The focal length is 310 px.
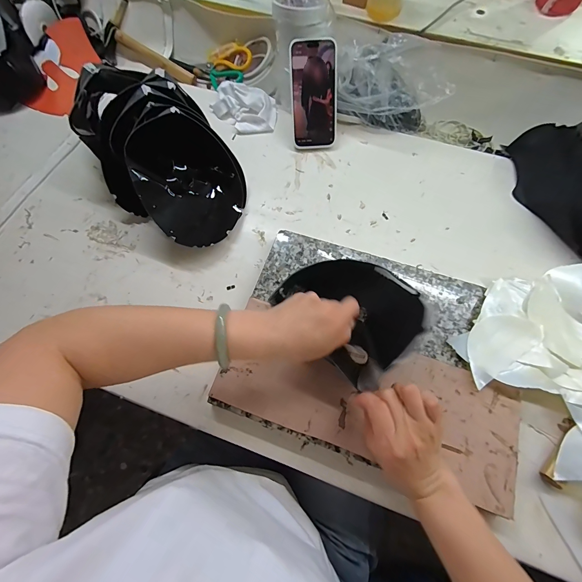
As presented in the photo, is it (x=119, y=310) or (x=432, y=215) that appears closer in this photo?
(x=119, y=310)

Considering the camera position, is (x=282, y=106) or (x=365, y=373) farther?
(x=282, y=106)

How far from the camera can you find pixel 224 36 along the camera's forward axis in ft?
2.23

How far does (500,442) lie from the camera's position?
376 mm

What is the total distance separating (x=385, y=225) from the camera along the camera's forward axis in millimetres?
522

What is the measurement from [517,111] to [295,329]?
608mm

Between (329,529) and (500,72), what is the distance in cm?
80.3

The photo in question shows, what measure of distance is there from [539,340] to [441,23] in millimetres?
574

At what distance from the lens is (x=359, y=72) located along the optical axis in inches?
21.29

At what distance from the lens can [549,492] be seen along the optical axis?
372mm

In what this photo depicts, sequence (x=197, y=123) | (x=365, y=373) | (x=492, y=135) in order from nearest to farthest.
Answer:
(x=365, y=373) < (x=197, y=123) < (x=492, y=135)

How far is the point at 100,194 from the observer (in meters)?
0.55

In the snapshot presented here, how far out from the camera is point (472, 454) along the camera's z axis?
0.37 m

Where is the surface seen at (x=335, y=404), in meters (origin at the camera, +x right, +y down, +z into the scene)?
(0.057, 0.146, 0.397)

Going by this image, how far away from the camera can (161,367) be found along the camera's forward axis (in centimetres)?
31.7

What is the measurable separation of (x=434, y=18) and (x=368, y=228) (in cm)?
41.6

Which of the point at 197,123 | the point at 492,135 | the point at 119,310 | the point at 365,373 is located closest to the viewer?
the point at 119,310

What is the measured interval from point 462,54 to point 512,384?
56.6 centimetres

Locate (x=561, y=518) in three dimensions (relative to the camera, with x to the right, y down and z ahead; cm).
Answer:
(31.7, 26.7, 36.2)

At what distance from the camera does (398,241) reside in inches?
20.08

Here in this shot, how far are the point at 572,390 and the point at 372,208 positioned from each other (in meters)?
0.37

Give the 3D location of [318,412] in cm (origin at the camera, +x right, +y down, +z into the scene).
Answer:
(3.5, 15.6, 39.4)

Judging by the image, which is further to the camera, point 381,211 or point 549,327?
point 381,211
